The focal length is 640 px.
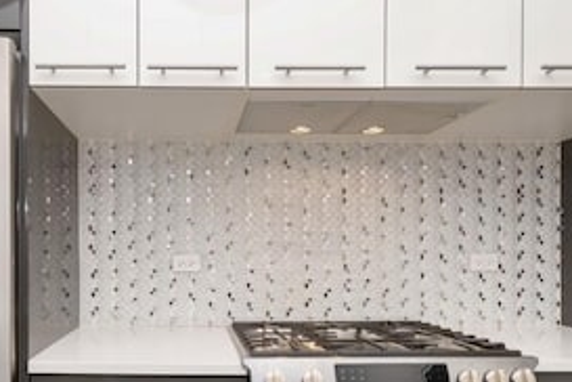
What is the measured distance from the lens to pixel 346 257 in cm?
254

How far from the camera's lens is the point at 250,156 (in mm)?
2536

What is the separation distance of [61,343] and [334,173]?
1.23 metres

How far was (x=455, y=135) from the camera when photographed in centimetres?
261

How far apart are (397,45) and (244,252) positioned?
0.94 m

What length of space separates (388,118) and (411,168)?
38 centimetres

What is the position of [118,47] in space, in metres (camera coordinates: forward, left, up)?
(1.83, 0.48, 0.40)

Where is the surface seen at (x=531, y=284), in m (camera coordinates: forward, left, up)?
(2.66, -0.94, -0.38)

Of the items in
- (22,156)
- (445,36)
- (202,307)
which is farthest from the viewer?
(202,307)

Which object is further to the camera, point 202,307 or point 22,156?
point 202,307

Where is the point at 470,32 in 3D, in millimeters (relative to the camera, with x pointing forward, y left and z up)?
(2037, -514, 443)

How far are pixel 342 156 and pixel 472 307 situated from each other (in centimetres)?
77

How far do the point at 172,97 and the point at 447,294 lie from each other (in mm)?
1335

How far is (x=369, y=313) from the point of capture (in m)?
2.53

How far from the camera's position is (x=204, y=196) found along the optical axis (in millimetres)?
2478

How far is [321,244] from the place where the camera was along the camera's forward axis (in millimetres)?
2536

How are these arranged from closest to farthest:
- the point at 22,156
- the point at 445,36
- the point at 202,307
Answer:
the point at 22,156 < the point at 445,36 < the point at 202,307

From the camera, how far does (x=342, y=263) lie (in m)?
2.54

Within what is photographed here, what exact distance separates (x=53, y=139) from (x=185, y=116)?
0.44 metres

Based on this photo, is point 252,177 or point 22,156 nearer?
point 22,156

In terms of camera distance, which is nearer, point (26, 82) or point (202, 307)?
point (26, 82)

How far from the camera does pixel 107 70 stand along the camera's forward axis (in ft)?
5.98

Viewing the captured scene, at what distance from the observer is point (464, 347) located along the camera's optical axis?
1876 mm
